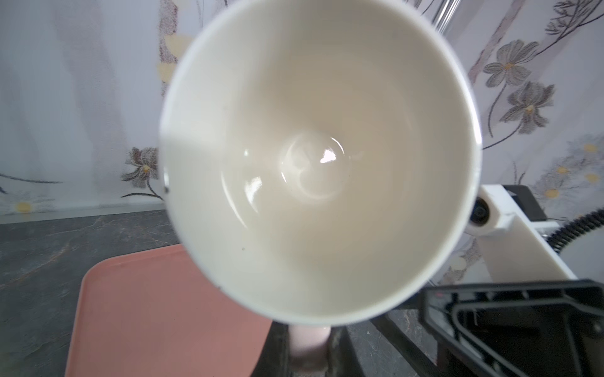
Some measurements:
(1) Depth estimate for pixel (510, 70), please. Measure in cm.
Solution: That's 50.1 cm.
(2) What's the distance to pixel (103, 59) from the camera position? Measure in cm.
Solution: It's roughly 34.3 cm from the lens.
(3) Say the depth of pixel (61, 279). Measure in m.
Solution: 0.324 m from the camera.
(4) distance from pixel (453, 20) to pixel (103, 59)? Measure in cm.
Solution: The distance is about 82.0 cm.
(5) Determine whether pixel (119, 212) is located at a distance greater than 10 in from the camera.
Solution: yes
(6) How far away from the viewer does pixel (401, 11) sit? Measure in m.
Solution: Looks like 0.050 m.
